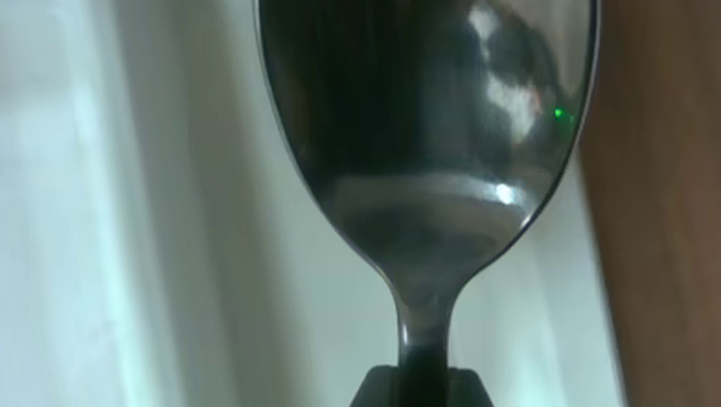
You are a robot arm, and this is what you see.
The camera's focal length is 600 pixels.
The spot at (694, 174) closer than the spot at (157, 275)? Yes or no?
no
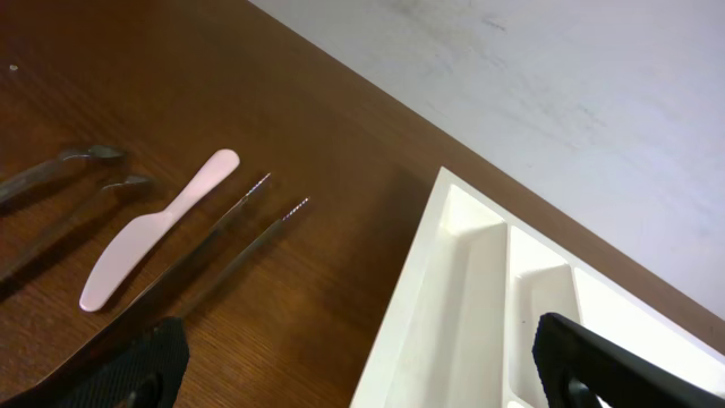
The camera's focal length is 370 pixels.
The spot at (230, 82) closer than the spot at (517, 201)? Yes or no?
yes
